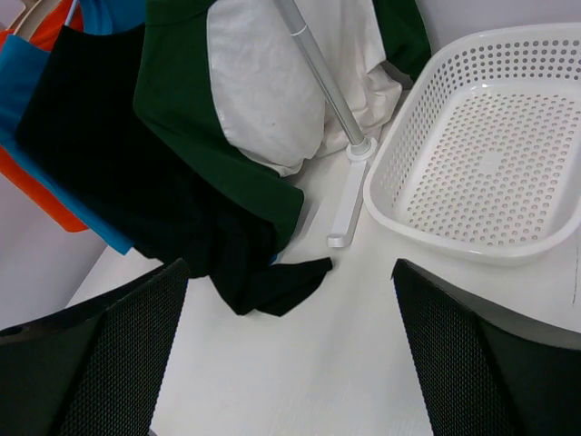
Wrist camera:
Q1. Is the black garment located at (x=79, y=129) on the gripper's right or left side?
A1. Left, no doubt.

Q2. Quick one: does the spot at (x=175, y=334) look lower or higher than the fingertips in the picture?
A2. The spot at (x=175, y=334) is lower in the picture.

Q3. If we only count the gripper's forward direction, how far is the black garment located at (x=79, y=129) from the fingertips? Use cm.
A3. 30.3 cm in the pointing direction.

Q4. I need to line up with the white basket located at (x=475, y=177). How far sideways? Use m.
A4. I'd say 0.256 m right.

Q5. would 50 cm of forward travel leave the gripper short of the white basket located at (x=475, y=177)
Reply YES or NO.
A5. NO

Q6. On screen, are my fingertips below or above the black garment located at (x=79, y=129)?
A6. The fingertips appear below the black garment located at (x=79, y=129) in the picture.

